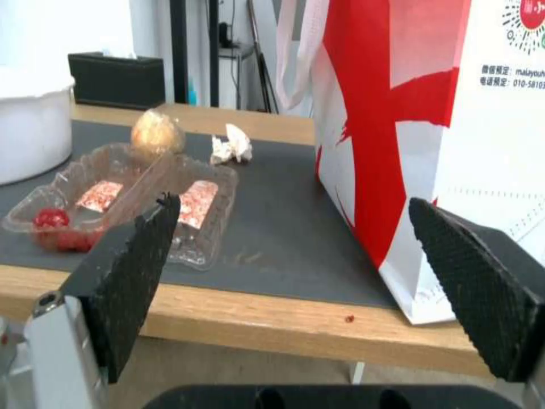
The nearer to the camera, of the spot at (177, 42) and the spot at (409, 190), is the spot at (409, 190).
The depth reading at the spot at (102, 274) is 3.1 inches.
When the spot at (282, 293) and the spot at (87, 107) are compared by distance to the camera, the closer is the spot at (282, 293).
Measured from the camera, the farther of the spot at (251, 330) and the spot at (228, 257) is the spot at (228, 257).
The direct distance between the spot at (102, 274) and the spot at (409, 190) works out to 8.5 inches.
